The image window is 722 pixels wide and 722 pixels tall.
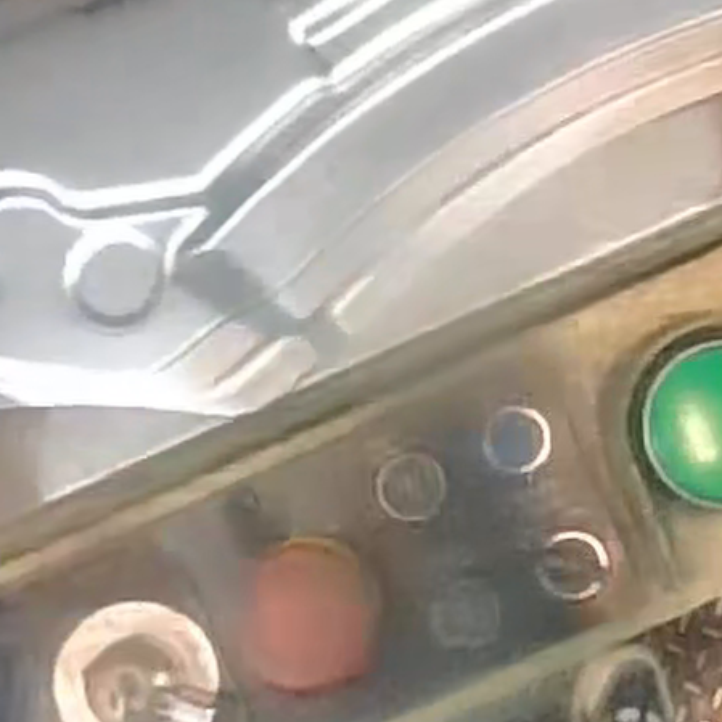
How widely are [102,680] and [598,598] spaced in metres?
0.211

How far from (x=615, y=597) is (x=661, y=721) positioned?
657 millimetres

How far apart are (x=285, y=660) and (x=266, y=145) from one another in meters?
0.237

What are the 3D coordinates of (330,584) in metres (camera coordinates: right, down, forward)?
(-0.013, 0.096, 0.552)

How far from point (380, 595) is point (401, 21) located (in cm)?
25.0

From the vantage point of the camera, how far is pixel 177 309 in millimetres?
414

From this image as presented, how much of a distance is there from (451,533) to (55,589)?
17.0cm

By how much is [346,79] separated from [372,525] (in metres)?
0.213

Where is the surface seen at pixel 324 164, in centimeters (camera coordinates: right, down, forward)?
(-1.2, -6.8, 45.8)

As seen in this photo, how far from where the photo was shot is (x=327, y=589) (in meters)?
0.552

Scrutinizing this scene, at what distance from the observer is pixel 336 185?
46.2cm

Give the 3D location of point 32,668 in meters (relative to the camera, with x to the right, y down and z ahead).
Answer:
(-0.138, 0.131, 0.556)

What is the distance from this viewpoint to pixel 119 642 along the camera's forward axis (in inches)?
21.61

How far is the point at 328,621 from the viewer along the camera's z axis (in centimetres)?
55.0

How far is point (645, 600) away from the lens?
542 mm

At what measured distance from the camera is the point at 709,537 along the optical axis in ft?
1.768

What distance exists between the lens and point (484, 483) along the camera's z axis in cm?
54.7

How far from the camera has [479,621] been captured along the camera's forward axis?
54.4cm
